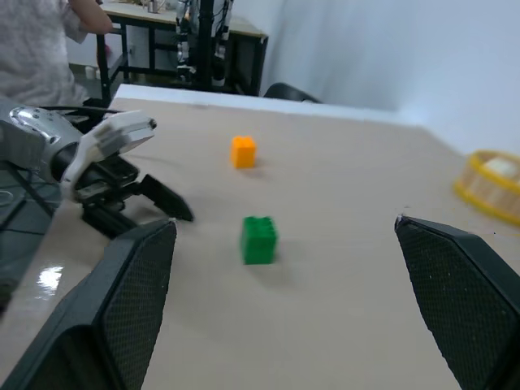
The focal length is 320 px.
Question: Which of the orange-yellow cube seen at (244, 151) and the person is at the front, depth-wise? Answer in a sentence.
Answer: When the orange-yellow cube seen at (244, 151) and the person are compared by distance to the camera, the closer is the orange-yellow cube.

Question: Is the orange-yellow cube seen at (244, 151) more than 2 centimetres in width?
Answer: Yep.

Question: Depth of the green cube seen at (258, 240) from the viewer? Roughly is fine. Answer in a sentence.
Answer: The camera's distance to the green cube seen at (258, 240) comes out to 30 centimetres.

